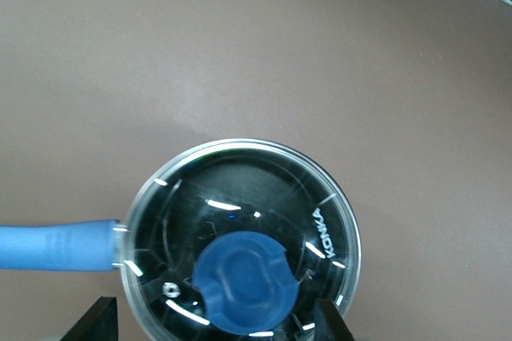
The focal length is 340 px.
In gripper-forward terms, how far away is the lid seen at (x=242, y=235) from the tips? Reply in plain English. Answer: 3.0 centimeters or so.
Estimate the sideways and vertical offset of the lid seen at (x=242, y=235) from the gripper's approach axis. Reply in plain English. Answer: It's 1.2 centimeters to the right and 2.7 centimeters up.
